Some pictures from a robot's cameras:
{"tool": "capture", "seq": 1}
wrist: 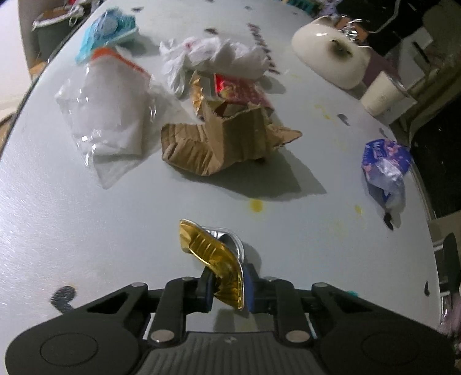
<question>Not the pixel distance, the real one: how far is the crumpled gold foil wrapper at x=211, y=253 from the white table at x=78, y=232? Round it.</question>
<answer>Roughly 11 centimeters in a straight line.</answer>
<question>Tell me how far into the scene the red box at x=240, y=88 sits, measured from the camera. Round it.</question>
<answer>Somewhere near 25 centimeters.</answer>
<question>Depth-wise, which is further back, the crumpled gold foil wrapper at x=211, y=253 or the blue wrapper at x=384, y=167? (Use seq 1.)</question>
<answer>Probably the blue wrapper.</answer>
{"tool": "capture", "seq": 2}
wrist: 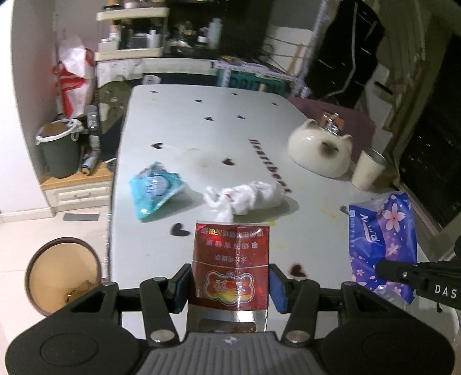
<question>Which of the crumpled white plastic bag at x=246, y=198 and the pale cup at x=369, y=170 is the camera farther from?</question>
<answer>The pale cup lies farther out.</answer>
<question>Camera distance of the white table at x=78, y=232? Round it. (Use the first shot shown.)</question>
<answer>15 centimeters, roughly.</answer>
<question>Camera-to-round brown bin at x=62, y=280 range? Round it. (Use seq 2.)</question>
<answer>Maybe 56 centimeters.</answer>
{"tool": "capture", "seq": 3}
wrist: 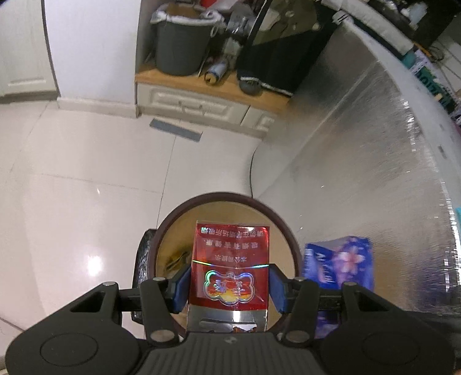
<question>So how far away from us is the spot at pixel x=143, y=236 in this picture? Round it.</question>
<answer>57 centimeters, roughly.</answer>
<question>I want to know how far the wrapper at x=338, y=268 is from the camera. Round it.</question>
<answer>Depth: 20 centimeters.</answer>
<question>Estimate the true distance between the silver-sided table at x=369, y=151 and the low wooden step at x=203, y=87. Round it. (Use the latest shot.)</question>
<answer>That's roughly 71 centimeters.</answer>
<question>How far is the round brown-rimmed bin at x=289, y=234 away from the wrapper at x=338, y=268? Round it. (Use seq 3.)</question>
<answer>I'd say 18 centimeters.</answer>
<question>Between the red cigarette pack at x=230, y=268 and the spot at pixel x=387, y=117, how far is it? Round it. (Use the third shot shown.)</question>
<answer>About 38 centimeters apart.</answer>
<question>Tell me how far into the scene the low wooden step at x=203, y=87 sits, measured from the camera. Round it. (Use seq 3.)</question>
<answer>Roughly 87 centimeters from the viewpoint.</answer>
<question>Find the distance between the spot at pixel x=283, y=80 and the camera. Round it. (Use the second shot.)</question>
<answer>Estimated at 111 centimeters.</answer>
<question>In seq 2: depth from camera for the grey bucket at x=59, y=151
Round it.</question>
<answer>Depth: 95 centimeters.</answer>
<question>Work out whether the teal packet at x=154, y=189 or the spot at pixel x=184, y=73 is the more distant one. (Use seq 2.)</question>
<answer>I think the spot at pixel x=184, y=73.</answer>
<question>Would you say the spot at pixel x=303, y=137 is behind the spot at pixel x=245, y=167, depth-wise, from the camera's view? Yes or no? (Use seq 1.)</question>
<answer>yes</answer>
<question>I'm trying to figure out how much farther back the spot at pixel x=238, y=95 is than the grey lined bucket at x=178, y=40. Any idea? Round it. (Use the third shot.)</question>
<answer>Around 20 centimeters, I think.</answer>
